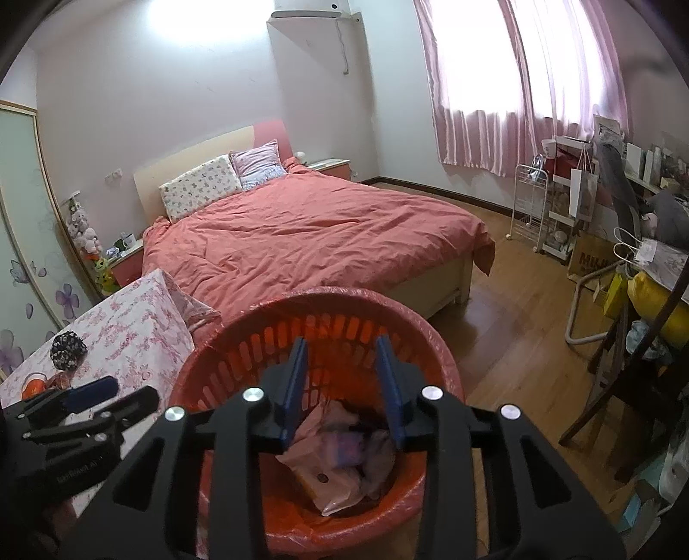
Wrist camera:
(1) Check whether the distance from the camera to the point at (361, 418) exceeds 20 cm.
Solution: Yes.
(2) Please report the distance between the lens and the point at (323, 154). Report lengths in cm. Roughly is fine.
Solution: 263
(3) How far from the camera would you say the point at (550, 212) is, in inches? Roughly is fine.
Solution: 50
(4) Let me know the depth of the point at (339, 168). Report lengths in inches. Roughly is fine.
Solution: 94
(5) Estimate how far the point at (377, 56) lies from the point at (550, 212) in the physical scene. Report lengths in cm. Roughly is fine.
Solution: 241
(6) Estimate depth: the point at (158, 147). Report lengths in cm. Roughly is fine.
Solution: 168
